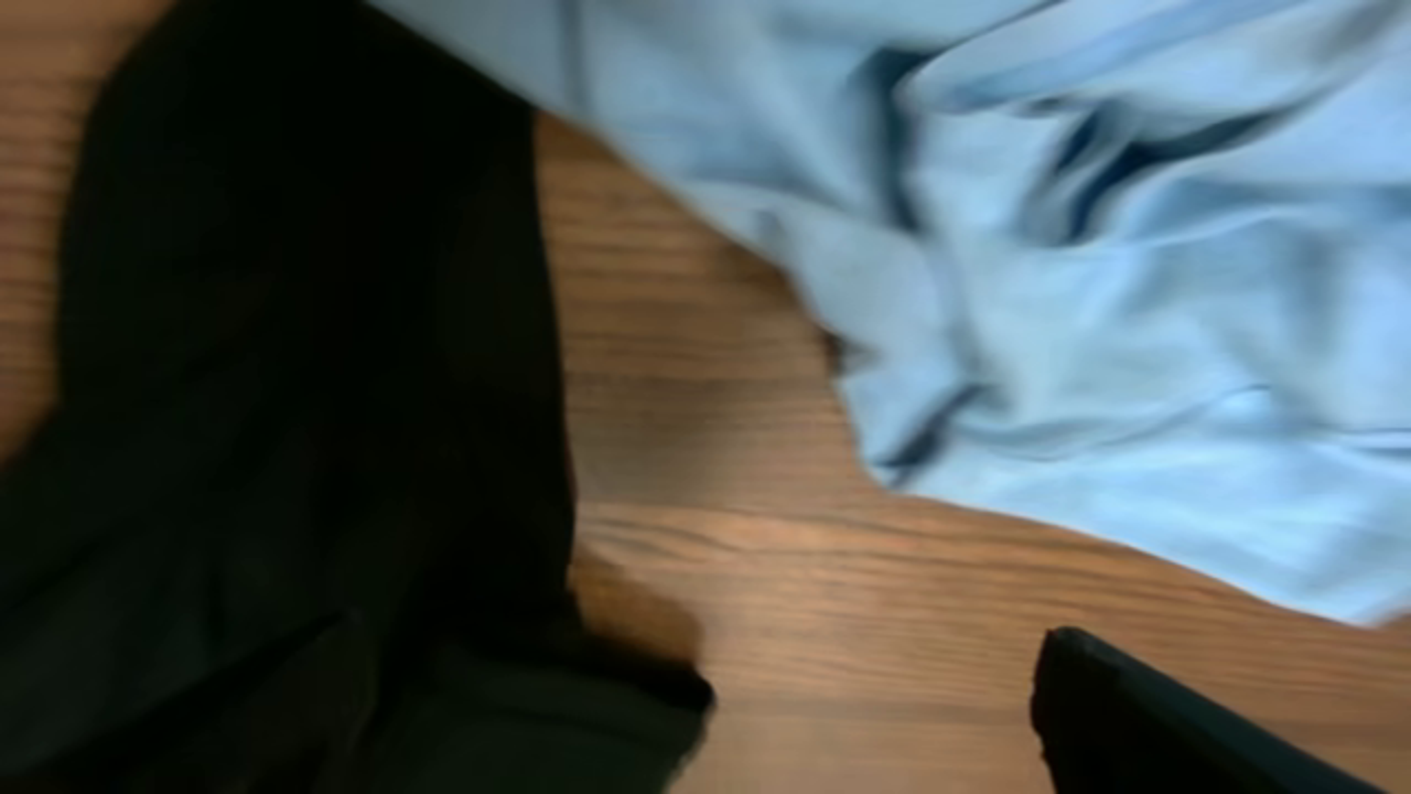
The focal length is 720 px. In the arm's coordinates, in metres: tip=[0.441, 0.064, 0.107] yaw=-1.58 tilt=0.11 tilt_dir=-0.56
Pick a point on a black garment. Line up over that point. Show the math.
Black garment: at (252, 614)
Going straight down, the gripper lands at: (683, 375)
Error right in the picture ≈ -0.128 m
Error up in the picture ≈ -0.069 m
Picture right, in the arm's axes = (cos(yaw), sin(yaw)) = (cos(-1.58), sin(-1.58)) = (-0.009, -1.000)
Picture up, in the arm's axes = (-sin(yaw), cos(yaw)) = (1.000, -0.009)
Move = error right · picture right + error up · picture up = -0.128 · (-0.009, -1.000) + (-0.069) · (1.000, -0.009) = (-0.068, 0.129) m
Goal = tip + move = (0.441, 0.064) + (-0.068, 0.129) = (0.373, 0.193) m
Distance to move = √((-0.068)² + 0.129²) = 0.146 m
Lined up to begin with (within 0.02 m)? 0.146 ≥ 0.02, so no
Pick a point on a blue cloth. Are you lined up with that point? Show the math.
Blue cloth: at (1070, 197)
Going straight down, the gripper lands at: (683, 375)
Error right in the picture ≈ 0.100 m
Error up in the picture ≈ 0.050 m
Picture right, in the arm's axes = (cos(yaw), sin(yaw)) = (cos(-1.58), sin(-1.58)) = (-0.009, -1.000)
Picture up, in the arm's axes = (-sin(yaw), cos(yaw)) = (1.000, -0.009)
Move = error right · picture right + error up · picture up = 0.100 · (-0.009, -1.000) + 0.050 · (1.000, -0.009) = (0.049, -0.100) m
Goal = tip + move = (0.441, 0.064) + (0.049, -0.100) = (0.490, -0.036) m
Distance to move = √(0.049² + (-0.100)²) = 0.111 m
Lined up (within 0.02 m)? 0.111 ≥ 0.02, so no
